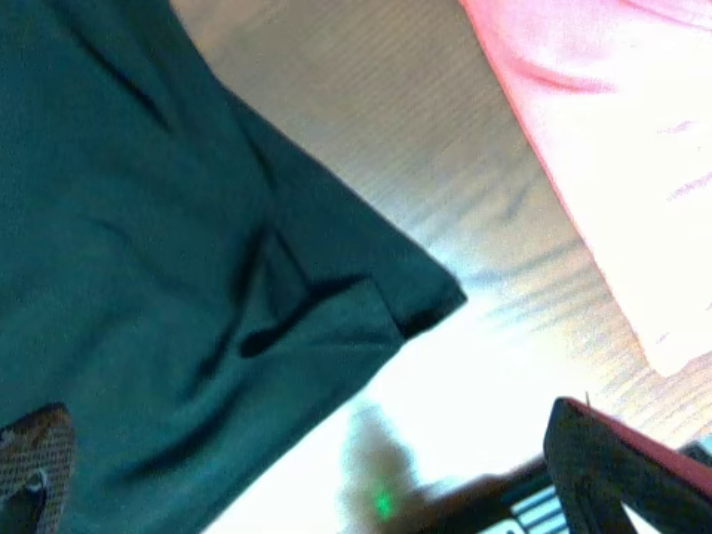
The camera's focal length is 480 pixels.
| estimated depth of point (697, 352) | 37 cm |
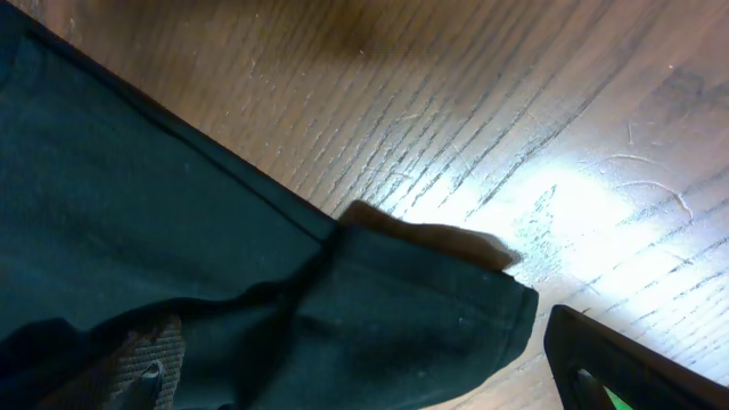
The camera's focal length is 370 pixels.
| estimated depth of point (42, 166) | 16 cm |
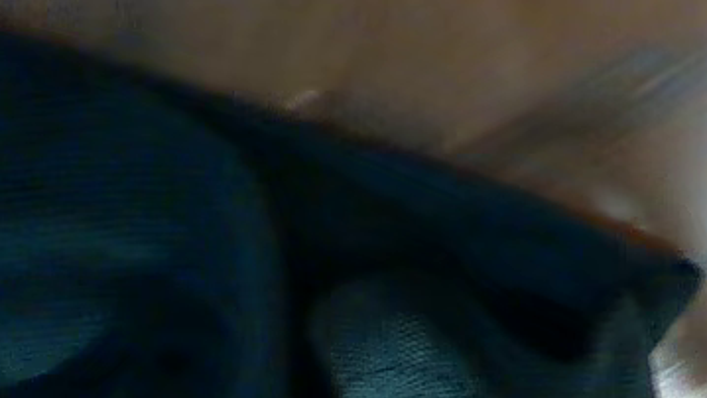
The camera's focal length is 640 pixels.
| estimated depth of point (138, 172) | 7 cm |
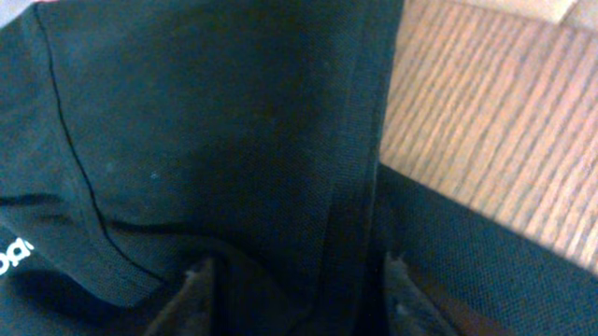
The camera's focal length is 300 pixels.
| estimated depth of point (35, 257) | 13 cm |
